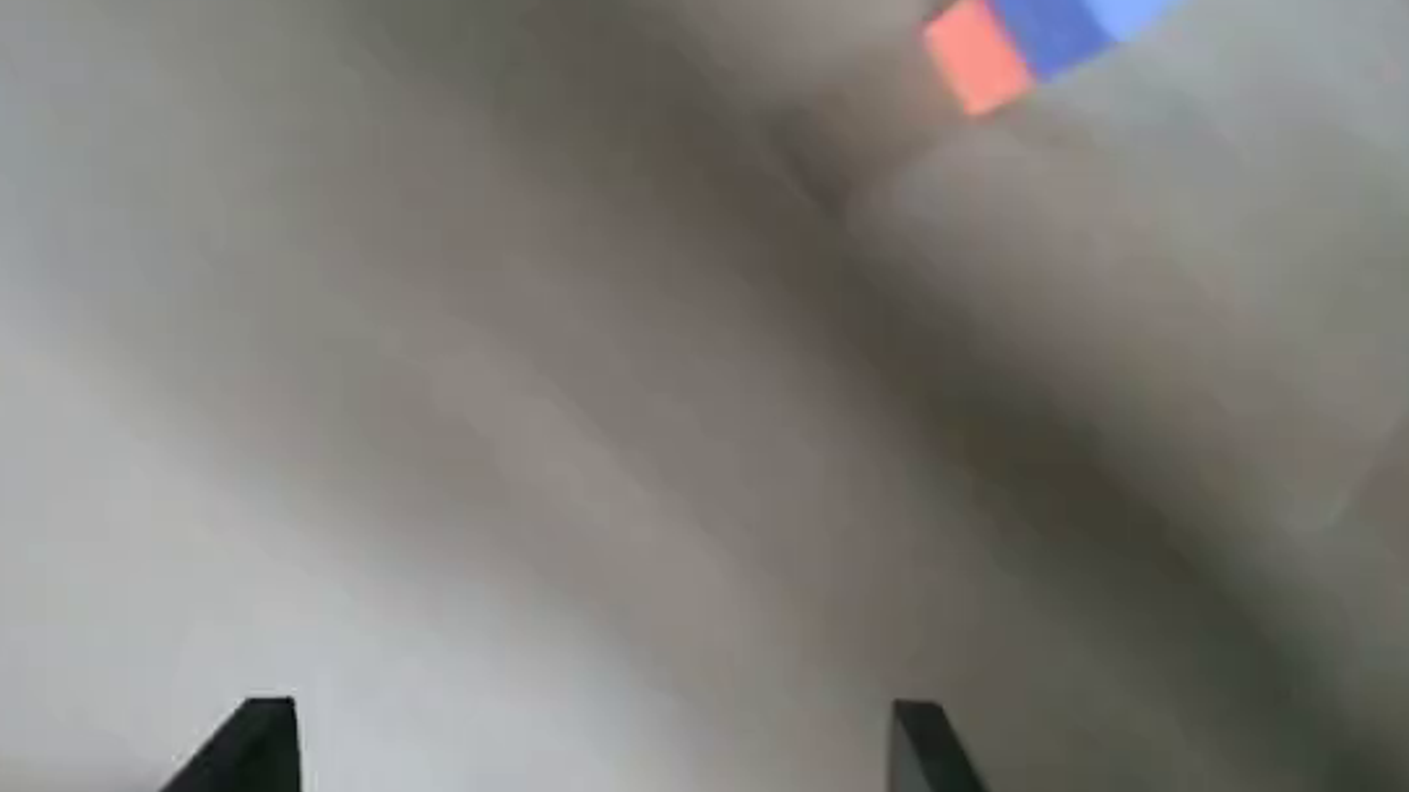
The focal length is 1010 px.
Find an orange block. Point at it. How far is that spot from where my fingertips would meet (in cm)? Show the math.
Where the fingertips would meet: pixel (602, 717), depth ≈ 15.6 cm
Orange block: pixel (972, 50), depth ≈ 56.3 cm
Ahead = object depth - fingertip depth = 56.3 - 15.6 = 40.7 cm
Right of the fingertips ≈ 18.6 cm
Down from the fingertips ≈ -24.0 cm
Distance = sqrt(ahead^2 + right^2 + down^2) = sqrt(40.7^2 + 18.6^2 + (-24.0)^2) = 50.8 cm
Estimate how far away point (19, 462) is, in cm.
46.2
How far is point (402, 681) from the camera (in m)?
0.502
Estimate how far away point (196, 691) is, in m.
0.477
